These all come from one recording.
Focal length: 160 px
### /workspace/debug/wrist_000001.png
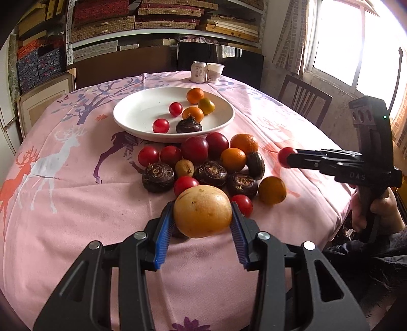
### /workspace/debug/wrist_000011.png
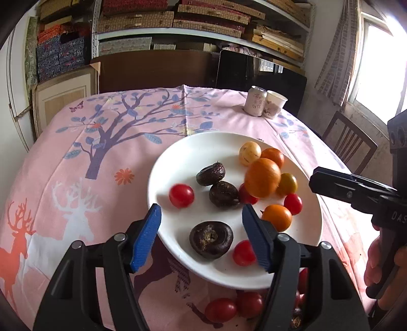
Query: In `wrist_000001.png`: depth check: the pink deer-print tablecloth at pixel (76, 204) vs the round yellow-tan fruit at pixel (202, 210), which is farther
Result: The pink deer-print tablecloth.
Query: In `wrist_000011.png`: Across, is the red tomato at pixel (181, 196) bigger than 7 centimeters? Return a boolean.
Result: False
